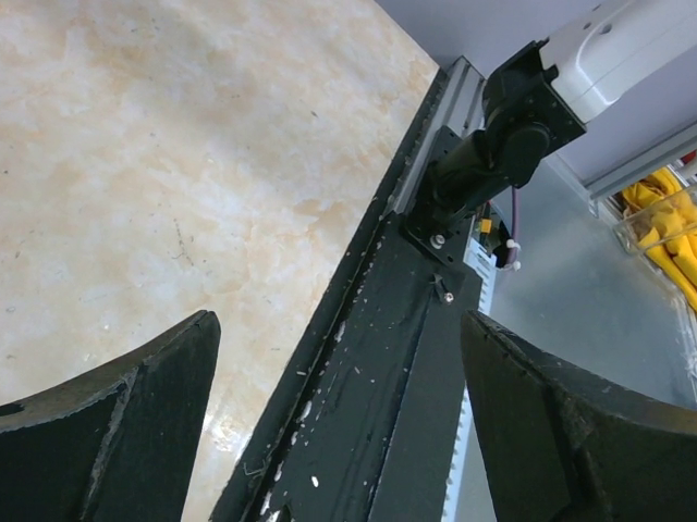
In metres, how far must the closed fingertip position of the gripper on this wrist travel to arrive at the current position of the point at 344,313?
0.188

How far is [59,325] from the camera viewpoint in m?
0.223

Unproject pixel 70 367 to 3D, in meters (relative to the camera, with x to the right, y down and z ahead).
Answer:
(-0.132, 0.050, 0.218)

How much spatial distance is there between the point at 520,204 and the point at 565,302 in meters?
0.129

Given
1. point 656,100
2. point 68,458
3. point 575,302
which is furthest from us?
point 656,100

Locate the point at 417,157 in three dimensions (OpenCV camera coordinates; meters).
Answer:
(0.072, -0.108, 0.492)

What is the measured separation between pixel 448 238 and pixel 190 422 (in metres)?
0.349

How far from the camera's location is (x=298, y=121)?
0.404 meters

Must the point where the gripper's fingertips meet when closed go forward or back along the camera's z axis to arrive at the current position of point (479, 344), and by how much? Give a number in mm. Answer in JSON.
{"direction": "back", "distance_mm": 19}

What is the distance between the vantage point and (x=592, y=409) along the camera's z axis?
7.4cm

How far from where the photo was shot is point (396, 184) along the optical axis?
450 millimetres

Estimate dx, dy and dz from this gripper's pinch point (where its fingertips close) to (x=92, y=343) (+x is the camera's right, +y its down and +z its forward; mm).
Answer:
(-124, 21, 80)

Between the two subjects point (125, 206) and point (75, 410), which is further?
point (125, 206)

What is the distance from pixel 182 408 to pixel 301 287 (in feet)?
0.694

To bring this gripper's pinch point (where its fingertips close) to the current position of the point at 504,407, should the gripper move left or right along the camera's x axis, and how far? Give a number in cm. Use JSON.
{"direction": "right", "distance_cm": 4.0}

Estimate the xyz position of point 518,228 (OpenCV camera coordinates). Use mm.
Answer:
(199, -38, 555)

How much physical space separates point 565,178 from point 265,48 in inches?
20.14

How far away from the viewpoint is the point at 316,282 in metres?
0.336

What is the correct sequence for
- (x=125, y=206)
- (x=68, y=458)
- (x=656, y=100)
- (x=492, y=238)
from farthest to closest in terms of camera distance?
(x=656, y=100) > (x=492, y=238) > (x=125, y=206) > (x=68, y=458)

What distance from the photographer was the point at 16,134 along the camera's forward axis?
25.1cm

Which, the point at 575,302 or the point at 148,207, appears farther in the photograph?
the point at 575,302

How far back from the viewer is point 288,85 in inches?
16.43

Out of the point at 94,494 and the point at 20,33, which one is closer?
the point at 94,494

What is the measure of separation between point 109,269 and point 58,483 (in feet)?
0.679

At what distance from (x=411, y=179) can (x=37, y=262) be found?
0.329 metres

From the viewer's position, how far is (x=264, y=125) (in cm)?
37.5

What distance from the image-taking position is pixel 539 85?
1.150 feet
